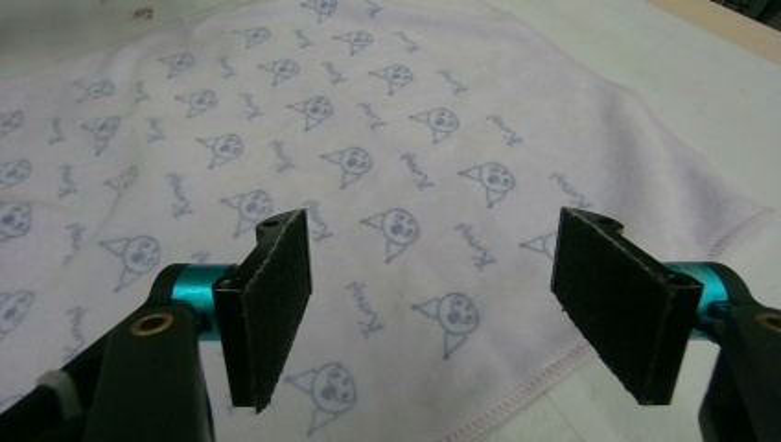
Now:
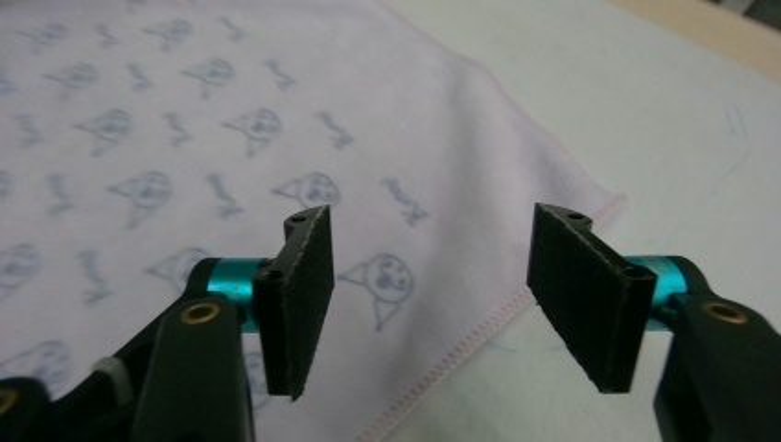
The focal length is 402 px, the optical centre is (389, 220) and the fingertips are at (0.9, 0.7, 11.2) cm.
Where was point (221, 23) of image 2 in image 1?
[398, 35]
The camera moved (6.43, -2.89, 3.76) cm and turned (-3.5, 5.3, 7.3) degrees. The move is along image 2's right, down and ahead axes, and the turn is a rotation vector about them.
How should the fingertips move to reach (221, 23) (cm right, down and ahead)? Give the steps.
In image 1: (398, 35)
Lens distortion: small
Without the rotation = (398, 35) rotated by (3.5, -5.3, -7.3) degrees = (334, 6)
Disparity in x = 334 - 221 = 113 px
Pixels from centre = 334 - 389 = -55 px
Depth = (focal length × move right - pixels from centre × move ahead) / disparity = (402 × 6.43 - (-55) × 3.76) / 113 = (2584.86 - (-206.8)) / 113 = 2791.66 / 113 = 24.7 cm
Right of the camera ≈ -10.4 cm
Down from the camera ≈ -12.3 cm
From the fingertips = (right, down, depth) - fingertips = (-10.4, -12.3, 24.7) - (0.9, 0.7, 11.2) = (-11.3, -13.0, 13.5) cm
If I closed now, would that point be between the fingertips? no
